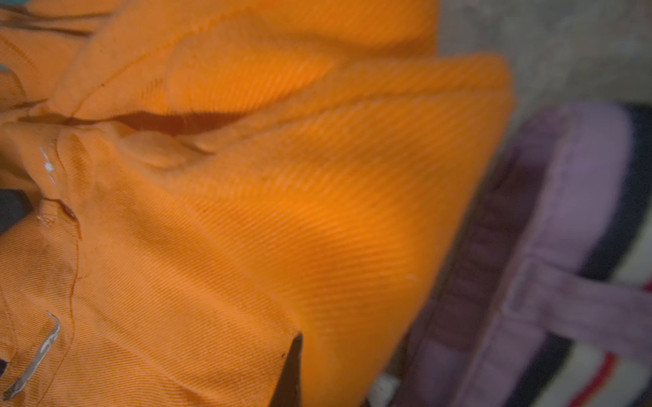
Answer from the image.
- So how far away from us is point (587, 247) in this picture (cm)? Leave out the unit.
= 5.1
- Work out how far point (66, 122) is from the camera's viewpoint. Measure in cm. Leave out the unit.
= 13.6
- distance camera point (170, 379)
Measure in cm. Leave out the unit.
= 11.4
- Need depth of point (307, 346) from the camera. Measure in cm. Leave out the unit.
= 7.4
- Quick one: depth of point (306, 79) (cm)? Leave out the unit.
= 6.4
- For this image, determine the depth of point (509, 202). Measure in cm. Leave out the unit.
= 6.9
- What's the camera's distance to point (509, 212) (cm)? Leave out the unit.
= 7.0
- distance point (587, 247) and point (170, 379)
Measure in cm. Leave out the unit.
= 16.5
